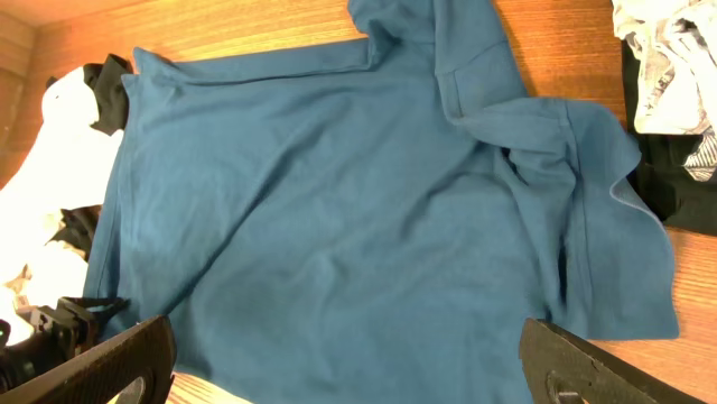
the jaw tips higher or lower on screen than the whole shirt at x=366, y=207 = Lower.
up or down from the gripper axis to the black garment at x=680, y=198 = Down.
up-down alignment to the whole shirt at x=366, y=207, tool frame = 10 cm down.
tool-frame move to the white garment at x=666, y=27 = 21 cm right, 8 cm up, 20 cm forward.
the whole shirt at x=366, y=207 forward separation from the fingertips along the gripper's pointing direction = 30 cm.
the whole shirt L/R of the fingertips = Right.
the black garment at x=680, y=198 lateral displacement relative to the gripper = 24 cm right.
